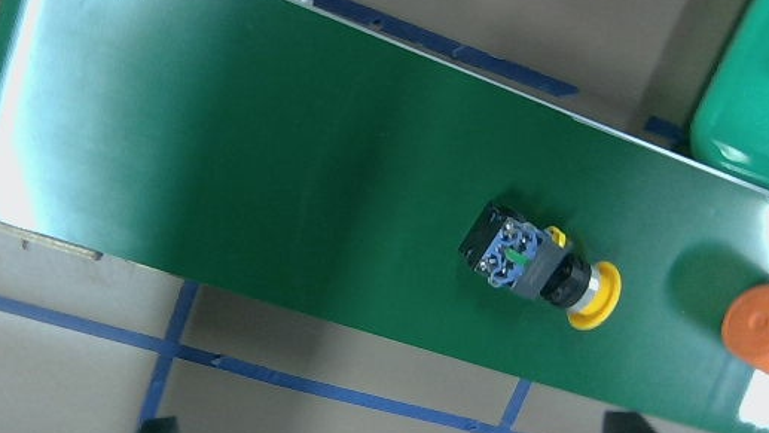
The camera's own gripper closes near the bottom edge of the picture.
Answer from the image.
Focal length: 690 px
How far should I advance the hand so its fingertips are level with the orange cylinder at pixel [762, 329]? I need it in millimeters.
~234 mm
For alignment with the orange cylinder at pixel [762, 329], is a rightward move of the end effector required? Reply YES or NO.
YES
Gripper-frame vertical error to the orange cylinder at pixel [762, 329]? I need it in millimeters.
down by 54 mm
